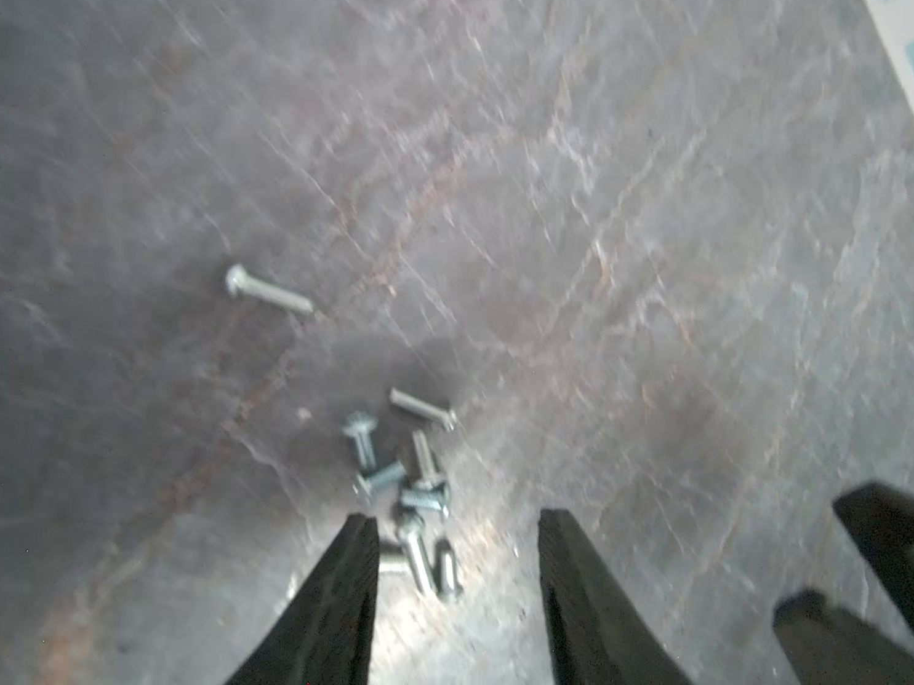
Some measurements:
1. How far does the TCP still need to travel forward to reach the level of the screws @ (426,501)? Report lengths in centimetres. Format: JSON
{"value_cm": 3.0}
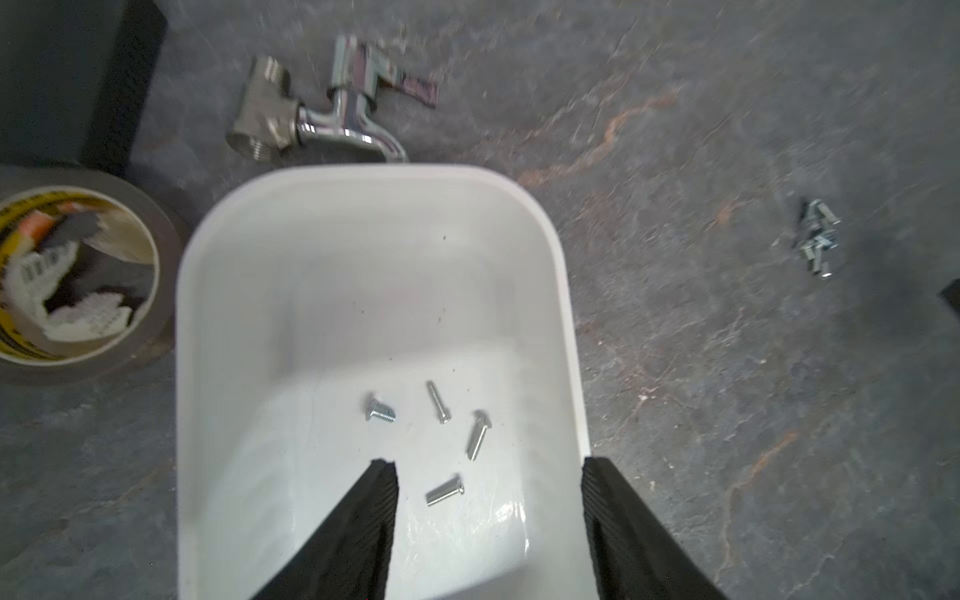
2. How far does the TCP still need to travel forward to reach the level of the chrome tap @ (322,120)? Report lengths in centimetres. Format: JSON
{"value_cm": 15.3}
